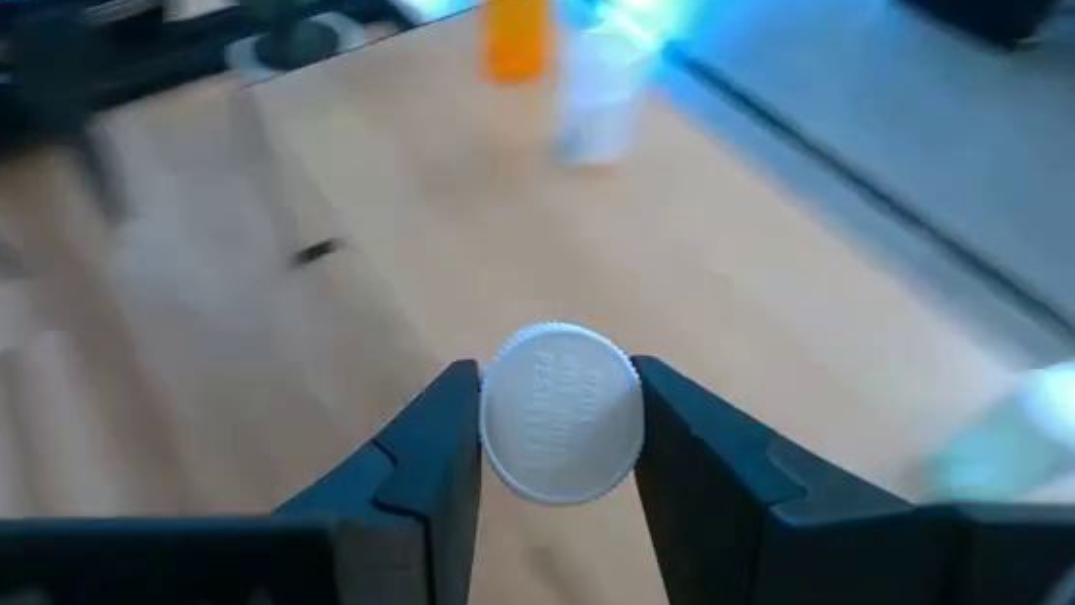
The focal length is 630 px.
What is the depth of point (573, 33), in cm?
38.1
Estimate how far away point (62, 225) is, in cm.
47.6
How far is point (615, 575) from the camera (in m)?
0.336
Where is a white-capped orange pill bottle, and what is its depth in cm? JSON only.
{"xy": [519, 29], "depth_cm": 33.1}
